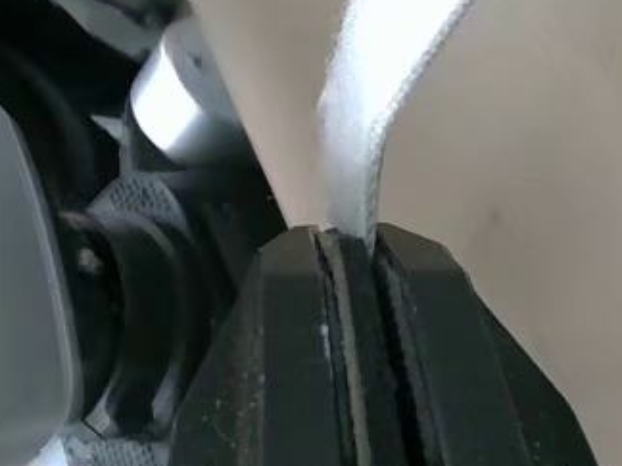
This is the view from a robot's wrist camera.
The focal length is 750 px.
* **the strap at (x=432, y=0)/the spot at pixel (x=192, y=112) farther from lens:** The spot at pixel (x=192, y=112).
* **more remote of the spot at pixel (x=538, y=436) and the spot at pixel (x=137, y=108):** The spot at pixel (x=137, y=108).
* **depth reading for the spot at pixel (x=329, y=271):** 3.0 in.
* **the spot at pixel (x=139, y=231) to the spot at pixel (x=137, y=108) dist:** 4.8 in.
* **depth order the spot at pixel (x=139, y=231) vs the spot at pixel (x=553, y=236) - farther:** The spot at pixel (x=139, y=231).
* **the spot at pixel (x=599, y=156) depth estimate:** 5.0 in.
* **Distance (the spot at pixel (x=599, y=156), the strap at (x=432, y=0)):** 2.5 in.
